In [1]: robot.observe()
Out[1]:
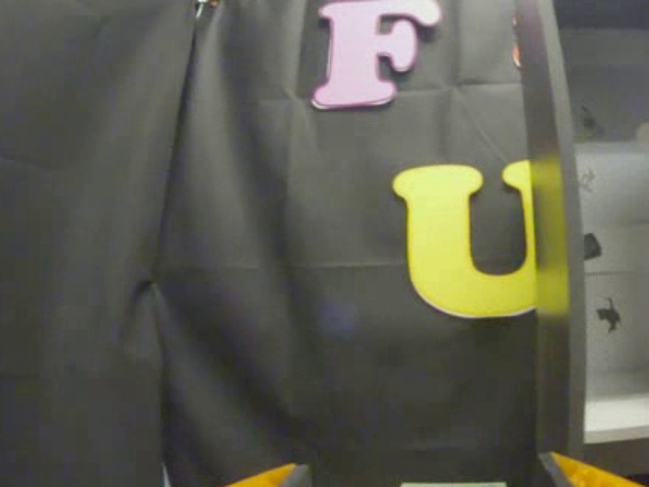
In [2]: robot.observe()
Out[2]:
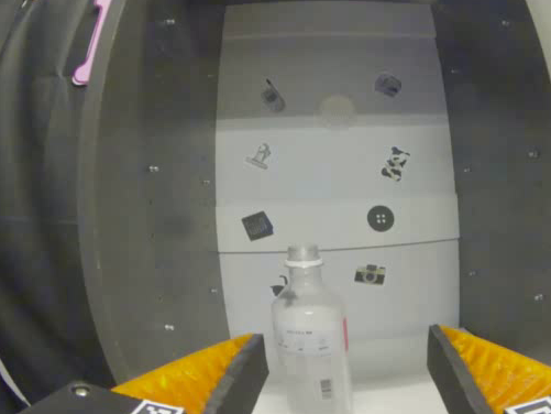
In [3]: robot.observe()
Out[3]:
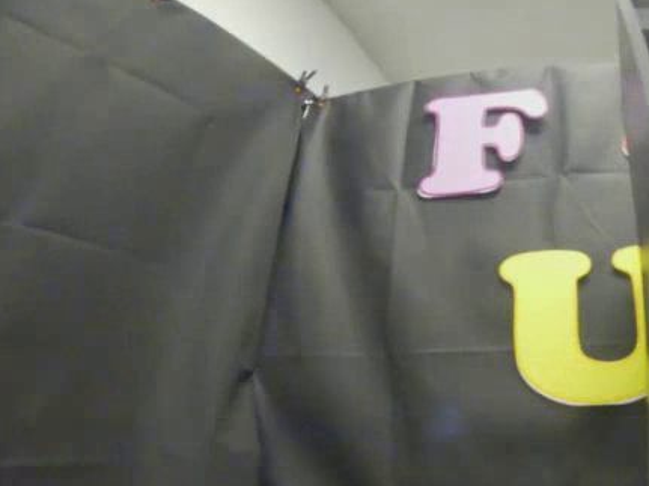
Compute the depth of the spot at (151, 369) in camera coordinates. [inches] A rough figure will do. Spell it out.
thirty-two inches
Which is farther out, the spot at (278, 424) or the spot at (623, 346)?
the spot at (278, 424)
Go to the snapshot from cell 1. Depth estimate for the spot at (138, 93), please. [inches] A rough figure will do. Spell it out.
twenty-nine inches
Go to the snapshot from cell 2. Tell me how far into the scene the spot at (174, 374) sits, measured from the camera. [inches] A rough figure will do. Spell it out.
four inches
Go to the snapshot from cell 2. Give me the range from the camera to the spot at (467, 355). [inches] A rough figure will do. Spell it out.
four inches
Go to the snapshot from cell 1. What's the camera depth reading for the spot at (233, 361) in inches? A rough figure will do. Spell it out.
twenty-eight inches
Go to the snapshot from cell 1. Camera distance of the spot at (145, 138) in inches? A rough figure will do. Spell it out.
twenty-nine inches
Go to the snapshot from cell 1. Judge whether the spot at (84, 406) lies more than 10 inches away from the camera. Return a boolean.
true
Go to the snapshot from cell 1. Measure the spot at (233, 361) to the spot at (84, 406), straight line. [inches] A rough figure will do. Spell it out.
eleven inches
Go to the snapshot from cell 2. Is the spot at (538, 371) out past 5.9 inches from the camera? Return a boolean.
false
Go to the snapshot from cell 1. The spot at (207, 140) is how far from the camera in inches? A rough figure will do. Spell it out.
twenty-nine inches
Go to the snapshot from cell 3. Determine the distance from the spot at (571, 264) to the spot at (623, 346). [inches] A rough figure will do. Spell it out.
eight inches
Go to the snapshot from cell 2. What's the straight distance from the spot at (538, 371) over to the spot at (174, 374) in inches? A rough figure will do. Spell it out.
five inches
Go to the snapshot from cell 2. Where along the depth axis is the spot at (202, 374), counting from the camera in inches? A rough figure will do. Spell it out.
five inches
